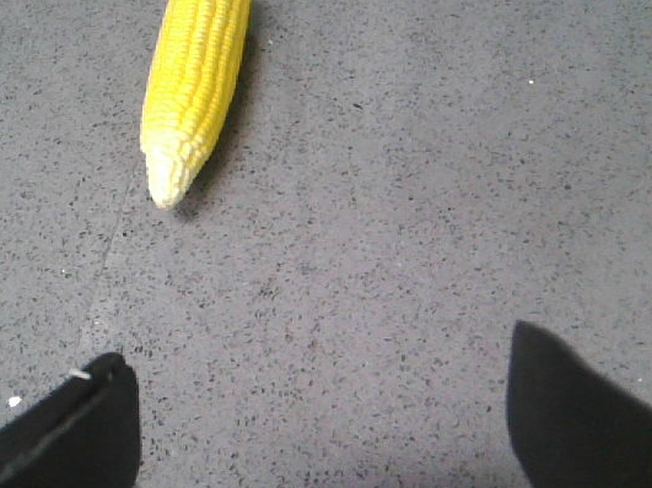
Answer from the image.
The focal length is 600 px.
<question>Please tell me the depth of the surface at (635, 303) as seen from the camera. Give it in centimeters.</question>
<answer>about 28.7 centimeters</answer>
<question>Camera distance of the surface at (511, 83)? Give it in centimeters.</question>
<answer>about 36.5 centimeters</answer>
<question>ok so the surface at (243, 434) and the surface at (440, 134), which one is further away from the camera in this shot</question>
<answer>the surface at (440, 134)</answer>
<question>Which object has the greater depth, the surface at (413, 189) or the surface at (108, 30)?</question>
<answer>the surface at (108, 30)</answer>
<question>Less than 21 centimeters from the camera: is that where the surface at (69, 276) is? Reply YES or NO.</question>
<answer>NO</answer>
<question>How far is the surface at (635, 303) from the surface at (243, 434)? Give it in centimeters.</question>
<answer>about 18.8 centimeters</answer>
